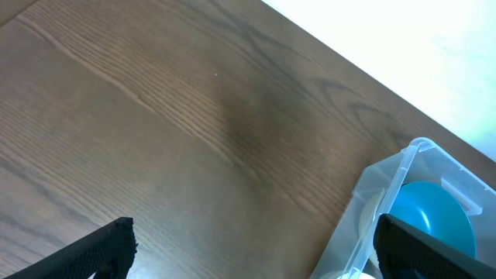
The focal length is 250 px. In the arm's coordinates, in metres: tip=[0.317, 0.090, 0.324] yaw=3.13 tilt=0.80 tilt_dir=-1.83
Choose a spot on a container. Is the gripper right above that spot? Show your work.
Container: at (422, 163)
Going straight down, the gripper lands at: (196, 221)
Error right in the image ≈ 0.348 m
Error up in the image ≈ 0.094 m
Image right, in the arm's axes = (cos(yaw), sin(yaw)) = (cos(3.13), sin(3.13)) = (-1.000, 0.012)
Image up, in the arm's axes = (-sin(yaw), cos(yaw)) = (-0.012, -1.000)
Move = error right * image right + error up * image up = 0.348 * (-1.000, 0.012) + 0.094 * (-0.012, -1.000) = (-0.349, -0.090) m
Goal = tip + move = (0.317, 0.090) + (-0.349, -0.090) = (-0.032, 0.000) m
Distance to move = sqrt((-0.349)^2 + (-0.090)^2) = 0.360 m
Lined up (within 0.02 m)? 0.360 >= 0.02, so no
